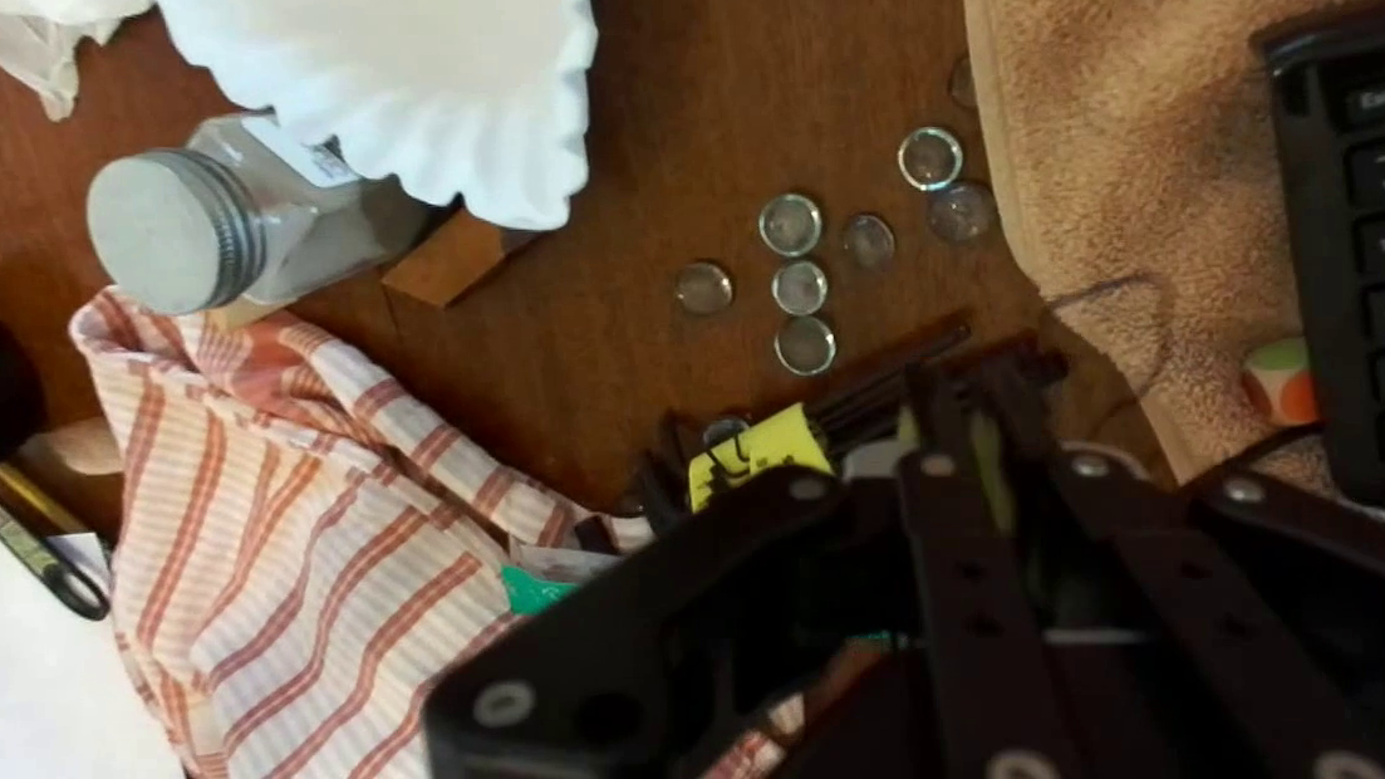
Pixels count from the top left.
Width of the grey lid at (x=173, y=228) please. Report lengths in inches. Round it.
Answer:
About 2 in across.
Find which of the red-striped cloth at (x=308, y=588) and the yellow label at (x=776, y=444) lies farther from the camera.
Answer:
The red-striped cloth, I'd say.
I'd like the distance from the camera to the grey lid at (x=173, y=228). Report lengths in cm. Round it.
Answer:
Somewhere near 24 cm.
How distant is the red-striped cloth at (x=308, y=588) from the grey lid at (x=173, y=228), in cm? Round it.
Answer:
19 cm or so.
